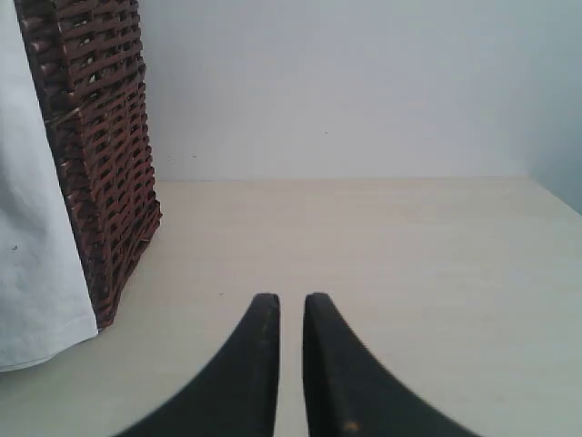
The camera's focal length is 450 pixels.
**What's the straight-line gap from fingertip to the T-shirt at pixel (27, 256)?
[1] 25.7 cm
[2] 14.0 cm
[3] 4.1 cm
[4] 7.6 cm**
[1]

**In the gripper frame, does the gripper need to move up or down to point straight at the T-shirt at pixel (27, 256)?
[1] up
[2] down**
[2]

